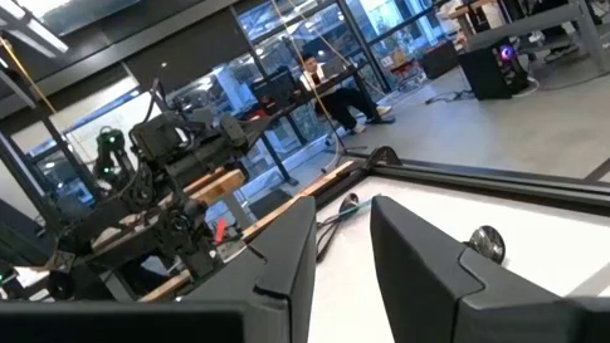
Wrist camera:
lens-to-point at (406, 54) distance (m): 4.87
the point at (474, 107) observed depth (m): 3.66
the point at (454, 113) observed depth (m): 3.83
